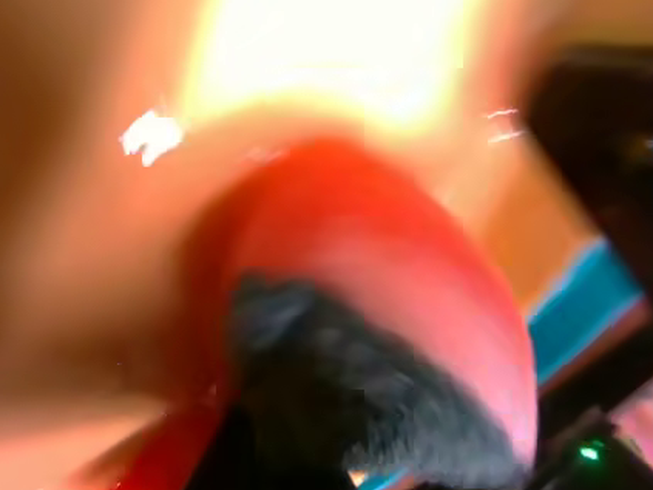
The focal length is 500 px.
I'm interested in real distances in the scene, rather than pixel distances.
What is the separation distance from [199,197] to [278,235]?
14 mm

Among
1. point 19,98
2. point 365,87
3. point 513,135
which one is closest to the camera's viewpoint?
point 19,98

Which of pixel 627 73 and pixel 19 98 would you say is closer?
pixel 19 98

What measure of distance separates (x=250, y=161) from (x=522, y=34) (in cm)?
4.9

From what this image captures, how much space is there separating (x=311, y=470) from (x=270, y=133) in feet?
0.148

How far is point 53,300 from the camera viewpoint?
6.6 centimetres

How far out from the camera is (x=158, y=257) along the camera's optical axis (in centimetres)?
7.0

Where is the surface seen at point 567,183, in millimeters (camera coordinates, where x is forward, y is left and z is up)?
(91, -41, 11)

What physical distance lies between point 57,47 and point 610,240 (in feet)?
0.280

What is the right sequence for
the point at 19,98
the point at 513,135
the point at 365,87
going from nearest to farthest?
the point at 19,98 < the point at 365,87 < the point at 513,135

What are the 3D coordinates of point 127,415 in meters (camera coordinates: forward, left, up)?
(0.093, 0.039, -0.033)

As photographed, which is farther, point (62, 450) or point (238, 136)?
point (62, 450)

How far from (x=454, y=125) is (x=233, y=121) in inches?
1.68

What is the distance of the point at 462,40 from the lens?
77 mm

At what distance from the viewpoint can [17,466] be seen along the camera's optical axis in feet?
0.272

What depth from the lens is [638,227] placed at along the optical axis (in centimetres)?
8.3

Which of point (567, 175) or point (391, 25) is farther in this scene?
point (567, 175)

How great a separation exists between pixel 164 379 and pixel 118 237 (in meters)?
0.038

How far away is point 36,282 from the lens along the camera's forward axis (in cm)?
6.2

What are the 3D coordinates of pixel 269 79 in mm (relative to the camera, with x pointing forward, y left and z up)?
(62, 7, 20)

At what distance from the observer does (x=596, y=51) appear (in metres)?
0.090

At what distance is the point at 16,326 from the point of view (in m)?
0.065

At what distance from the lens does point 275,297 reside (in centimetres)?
7.4
